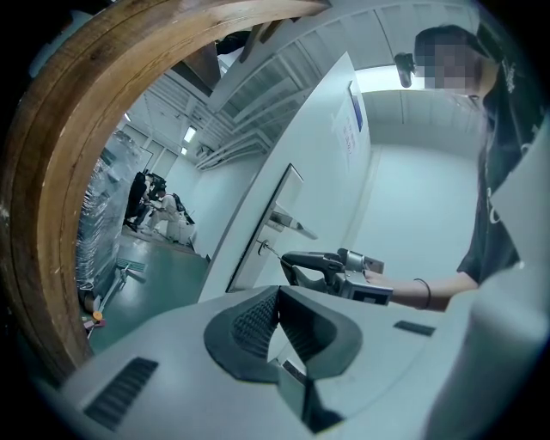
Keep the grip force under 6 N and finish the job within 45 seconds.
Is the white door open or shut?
The white door is open.
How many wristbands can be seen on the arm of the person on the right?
One
Pixel x=202, y=221 — depth in centimeters? No need to be exact. Don't use digits.
Three hundred thirty-four centimetres
I'd like the distance from the camera to the spot at x=271, y=229. [centimeters] No need to be exact. Don't use digits.
Thirty-one centimetres
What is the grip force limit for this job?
6 N
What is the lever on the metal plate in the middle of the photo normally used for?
Opening a door
